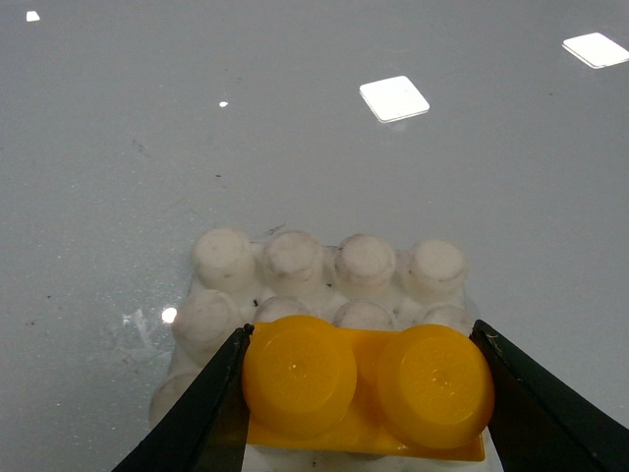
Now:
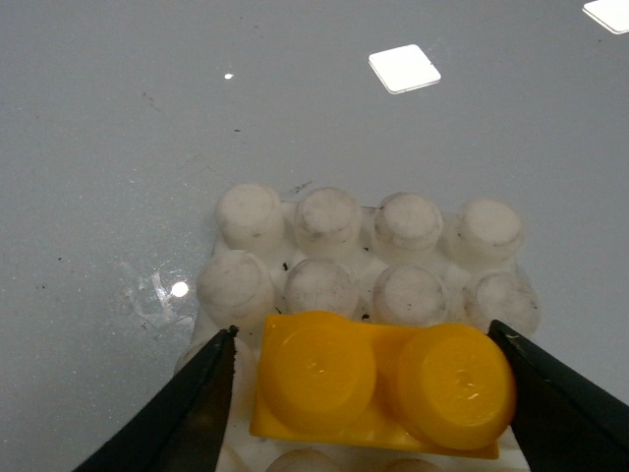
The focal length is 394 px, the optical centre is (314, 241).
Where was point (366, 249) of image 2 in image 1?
[329, 285]
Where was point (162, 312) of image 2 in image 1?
[143, 347]
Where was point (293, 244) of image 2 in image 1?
[262, 282]
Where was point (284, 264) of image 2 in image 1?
[254, 300]
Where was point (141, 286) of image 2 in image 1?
[124, 323]
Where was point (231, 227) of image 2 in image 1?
[205, 268]
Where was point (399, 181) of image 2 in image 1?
[364, 221]
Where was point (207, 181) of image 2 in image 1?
[188, 223]
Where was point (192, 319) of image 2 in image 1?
[170, 353]
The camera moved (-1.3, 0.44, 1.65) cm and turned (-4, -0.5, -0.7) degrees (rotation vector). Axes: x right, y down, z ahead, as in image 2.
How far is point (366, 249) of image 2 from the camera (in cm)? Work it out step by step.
Match in image 1: (329, 285)
Lens distortion: small
Corrected for the turn = (329, 285) rotated by (4, 0.5, 0.7) degrees = (332, 258)
Disparity in x = 332 - 366 = -34 px
Pixels from centre = 332 - 314 = 18 px
Depth = (focal length × move right - pixels from centre × move ahead) / disparity = (394 × (-1.3) - 18 × 1.65) / (-34) = (-512.2 - 29.7) / (-34) = -541.9 / (-34) = 15.9 cm
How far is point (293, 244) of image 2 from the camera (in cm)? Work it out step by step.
Match in image 1: (262, 282)
Lens distortion: small
Corrected for the turn = (262, 282) rotated by (4, 0.5, 0.7) degrees = (265, 254)
Disparity in x = 265 - 293 = -28 px
Pixels from centre = 265 - 314 = -49 px
Depth = (focal length × move right - pixels from centre × move ahead) / disparity = (394 × (-1.3) - (-49) × 1.65) / (-28) = (-512.2 - (-80.85)) / (-28) = -431.35 / (-28) = 15.4 cm
